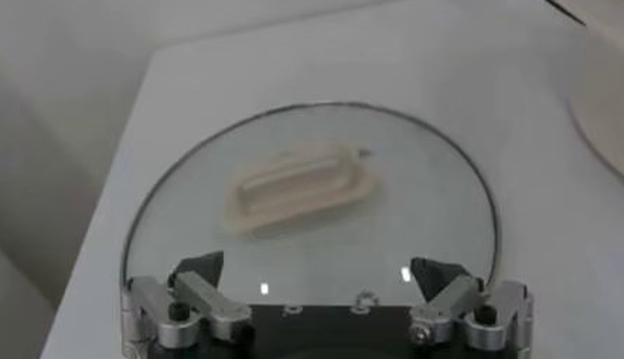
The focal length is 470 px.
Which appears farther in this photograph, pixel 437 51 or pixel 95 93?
pixel 95 93

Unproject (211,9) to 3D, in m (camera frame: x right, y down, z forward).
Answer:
(-0.129, -0.218, 0.578)

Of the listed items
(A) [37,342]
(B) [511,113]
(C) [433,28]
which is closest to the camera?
(B) [511,113]

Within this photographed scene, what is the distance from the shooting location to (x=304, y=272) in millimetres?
324

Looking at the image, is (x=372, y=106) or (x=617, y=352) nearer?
(x=617, y=352)

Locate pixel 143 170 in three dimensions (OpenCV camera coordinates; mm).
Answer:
(-161, -9, 438)

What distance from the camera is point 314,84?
0.489 metres

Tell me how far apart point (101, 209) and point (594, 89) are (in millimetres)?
416

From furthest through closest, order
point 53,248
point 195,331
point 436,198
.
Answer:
point 53,248 → point 436,198 → point 195,331

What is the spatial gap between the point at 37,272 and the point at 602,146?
3.120ft

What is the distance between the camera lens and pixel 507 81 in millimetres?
445

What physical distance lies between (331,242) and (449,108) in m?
0.183

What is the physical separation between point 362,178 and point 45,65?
0.502m

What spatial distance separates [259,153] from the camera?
1.360 ft

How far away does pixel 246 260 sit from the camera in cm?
33.7

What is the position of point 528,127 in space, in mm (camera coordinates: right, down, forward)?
(182, -44, 397)

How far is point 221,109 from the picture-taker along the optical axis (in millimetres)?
483

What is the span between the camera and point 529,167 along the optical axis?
14.48 inches

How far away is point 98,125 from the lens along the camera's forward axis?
2.226ft

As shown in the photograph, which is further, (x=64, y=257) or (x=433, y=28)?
(x=64, y=257)

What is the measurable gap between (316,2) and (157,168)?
306 mm

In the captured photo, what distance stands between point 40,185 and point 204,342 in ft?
2.372

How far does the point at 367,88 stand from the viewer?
470mm
